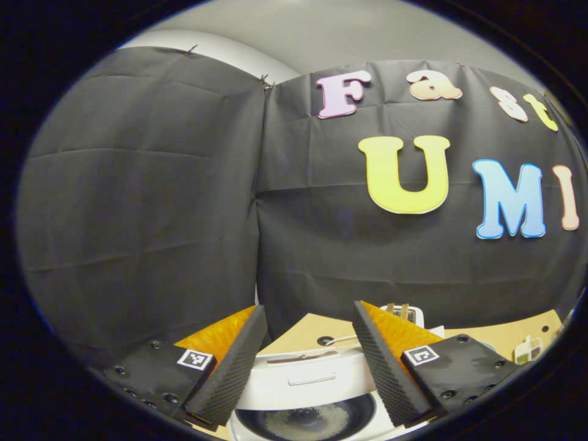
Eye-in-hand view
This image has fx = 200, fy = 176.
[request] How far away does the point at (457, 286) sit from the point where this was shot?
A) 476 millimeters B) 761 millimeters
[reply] A
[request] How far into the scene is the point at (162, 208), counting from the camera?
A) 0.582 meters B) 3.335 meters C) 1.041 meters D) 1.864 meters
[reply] A
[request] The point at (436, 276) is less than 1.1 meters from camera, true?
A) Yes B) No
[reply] A
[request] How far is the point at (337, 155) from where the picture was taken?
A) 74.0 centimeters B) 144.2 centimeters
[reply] A
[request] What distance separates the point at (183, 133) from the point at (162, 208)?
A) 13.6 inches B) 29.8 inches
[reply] A
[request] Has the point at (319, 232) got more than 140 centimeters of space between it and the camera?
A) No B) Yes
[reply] A
